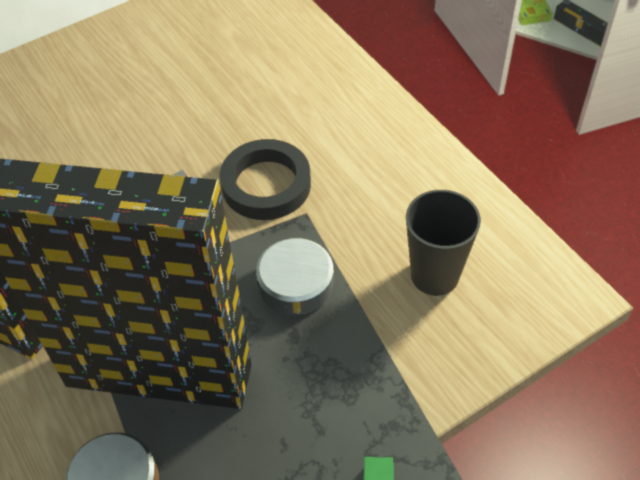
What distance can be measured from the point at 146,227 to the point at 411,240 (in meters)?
0.337

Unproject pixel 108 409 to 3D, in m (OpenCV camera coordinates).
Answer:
(-0.219, 0.175, 0.916)

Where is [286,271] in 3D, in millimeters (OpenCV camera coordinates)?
(-37, 35, 971)

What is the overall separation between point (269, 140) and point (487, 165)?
1.076 m

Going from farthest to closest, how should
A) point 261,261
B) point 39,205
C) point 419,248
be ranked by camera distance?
point 261,261 → point 419,248 → point 39,205

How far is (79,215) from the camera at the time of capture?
2.229ft

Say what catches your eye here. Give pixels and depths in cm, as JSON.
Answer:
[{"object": "can", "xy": [295, 276], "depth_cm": 96.7}]

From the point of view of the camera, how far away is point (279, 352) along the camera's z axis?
95.1cm

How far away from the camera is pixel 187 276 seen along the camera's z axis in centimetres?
72.2

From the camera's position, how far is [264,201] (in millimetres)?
1045

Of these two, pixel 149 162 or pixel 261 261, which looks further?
pixel 149 162

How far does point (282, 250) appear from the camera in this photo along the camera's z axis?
988 millimetres

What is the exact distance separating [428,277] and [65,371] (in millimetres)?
392

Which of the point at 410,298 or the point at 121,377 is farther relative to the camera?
the point at 410,298

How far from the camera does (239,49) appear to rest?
1.241 meters

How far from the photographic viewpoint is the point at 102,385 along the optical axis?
0.915 metres

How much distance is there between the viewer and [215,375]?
0.858 metres

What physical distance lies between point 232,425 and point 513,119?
146.3 centimetres
